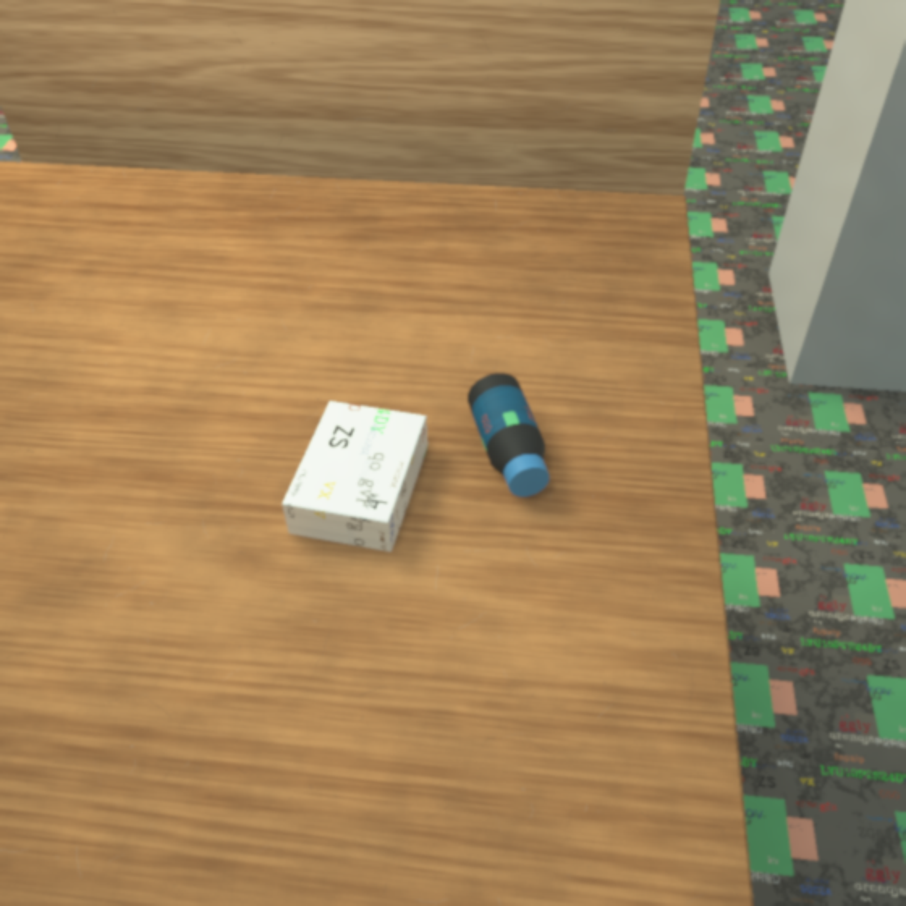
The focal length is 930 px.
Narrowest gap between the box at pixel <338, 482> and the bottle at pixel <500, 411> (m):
0.037
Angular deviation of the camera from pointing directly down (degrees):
43
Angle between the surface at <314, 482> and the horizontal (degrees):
0
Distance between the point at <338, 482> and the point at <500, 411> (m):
0.129
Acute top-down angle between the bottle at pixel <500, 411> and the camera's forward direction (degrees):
13
